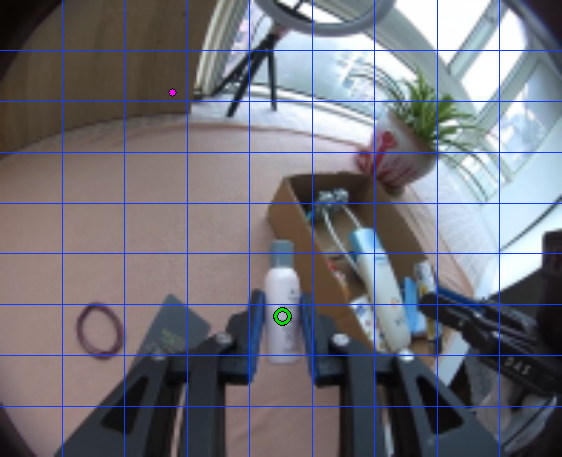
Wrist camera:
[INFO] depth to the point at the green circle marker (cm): 10.2
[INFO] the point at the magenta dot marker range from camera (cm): 29.3
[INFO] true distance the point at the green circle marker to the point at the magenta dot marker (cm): 41.0
